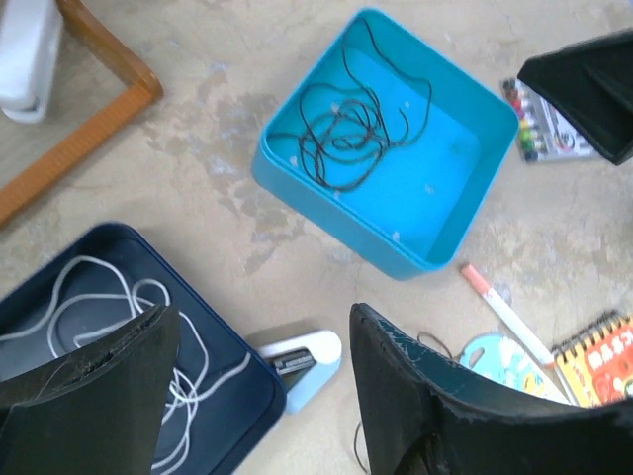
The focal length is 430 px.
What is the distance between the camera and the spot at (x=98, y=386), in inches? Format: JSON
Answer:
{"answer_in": 3.1}
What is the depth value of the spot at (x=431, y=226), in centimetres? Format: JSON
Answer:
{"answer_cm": 41.5}
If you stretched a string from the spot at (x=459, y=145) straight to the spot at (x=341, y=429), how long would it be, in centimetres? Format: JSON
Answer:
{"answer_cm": 29.7}
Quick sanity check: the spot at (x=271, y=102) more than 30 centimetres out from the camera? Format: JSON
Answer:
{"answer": true}
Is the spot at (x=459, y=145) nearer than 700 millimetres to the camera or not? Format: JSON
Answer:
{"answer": true}
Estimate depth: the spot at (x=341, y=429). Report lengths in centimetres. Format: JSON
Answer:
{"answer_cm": 34.9}
